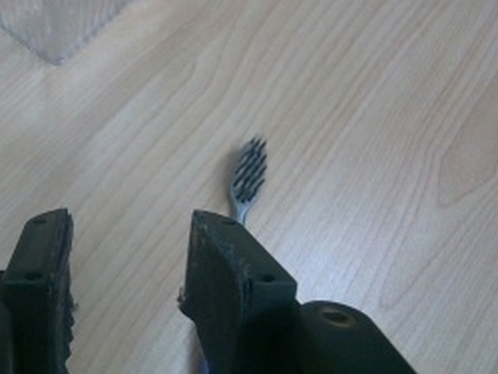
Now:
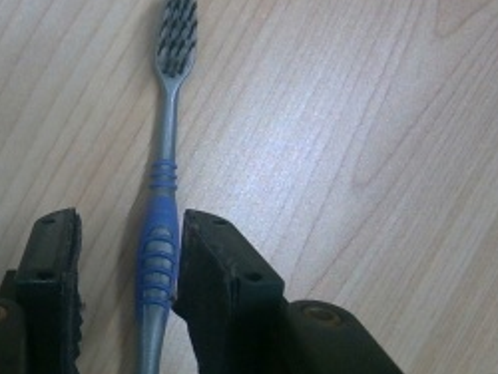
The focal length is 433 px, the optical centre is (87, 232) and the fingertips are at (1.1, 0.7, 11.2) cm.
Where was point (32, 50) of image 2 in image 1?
[139, 169]
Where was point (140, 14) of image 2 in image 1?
[220, 157]
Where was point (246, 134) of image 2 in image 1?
[294, 253]
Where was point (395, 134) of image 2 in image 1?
[412, 271]
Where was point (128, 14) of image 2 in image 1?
[212, 156]
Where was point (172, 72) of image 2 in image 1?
[243, 199]
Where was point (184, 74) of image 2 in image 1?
[251, 202]
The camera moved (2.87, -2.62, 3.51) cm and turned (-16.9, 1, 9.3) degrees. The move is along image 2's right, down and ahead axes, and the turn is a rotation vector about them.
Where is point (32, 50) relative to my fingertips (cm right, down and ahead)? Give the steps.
Same point in image 1: (139, 169)
Lens distortion: small
Corrected for the turn = (139, 169) rotated by (16.9, -1, -9.3) degrees = (113, 21)
Shift in x = 113 − 32 = 81 px
Pixels from centre = 113 − 87 = 26 px
Depth = (focal length × move right − pixels from centre × move ahead) ÷ shift = (433 × 2.87 − 26 × 3.51) ÷ 81 = (1242.71 − 91.26) ÷ 81 = 1151.45 ÷ 81 = 14.2 cm
Right of the camera = (x − centre x) × depth ÷ focal length = (32 − 87) × 14.2 ÷ 433 = -1.8 cm
Down from the camera = (y − centre y) × depth ÷ focal length = (50 − 232) × 14.2 ÷ 433 = -6.0 cm
Offset = (right, down, depth) − fingertips = (-1.8, -6.0, 14.2) − (1.1, 0.7, 11.2) = (-2.9, -6.7, 3.0) cm
Would closing now pinch that exact spot? no
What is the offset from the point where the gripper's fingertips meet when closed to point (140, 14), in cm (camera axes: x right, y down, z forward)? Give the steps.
Same point in image 1: (220, 157)
Lens distortion: small
Corrected for the turn = (220, 157) rotated by (16.9, -1, -9.3) degrees = (200, -8)
Shift in x = 200 − 140 = 60 px
Pixels from centre = 200 − 87 = 113 px
Depth = (focal length × move right − pixels from centre × move ahead) ÷ shift = (433 × 2.87 − 113 × 3.51) ÷ 60 = (1242.71 − 396.63) ÷ 60 = 846.08 ÷ 60 = 14.1 cm
Right of the camera = (x − centre x) × depth ÷ focal length = (140 − 87) × 14.1 ÷ 433 = 1.7 cm
Down from the camera = (y − centre y) × depth ÷ focal length = (14 − 232) × 14.1 ÷ 433 = -7.1 cm
Offset = (right, down, depth) − fingertips = (1.7, -7.1, 14.1) − (1.1, 0.7, 11.2) = (0.6, -7.8, 2.9) cm
Would closing now pinch that exact spot? no
